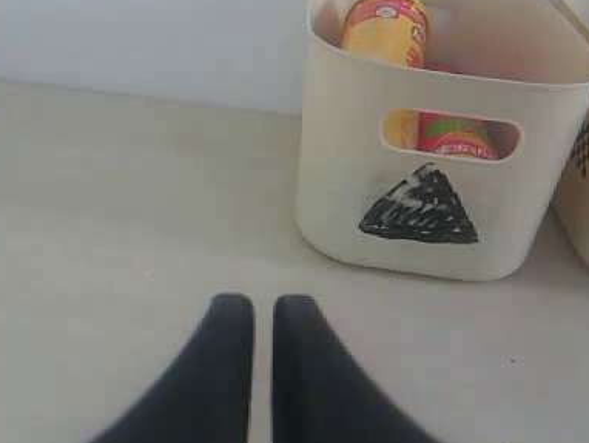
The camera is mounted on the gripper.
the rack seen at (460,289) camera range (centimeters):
Rack not found.
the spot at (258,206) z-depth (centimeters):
53.5
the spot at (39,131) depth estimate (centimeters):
58.8
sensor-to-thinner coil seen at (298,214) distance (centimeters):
Thinner coil not found.
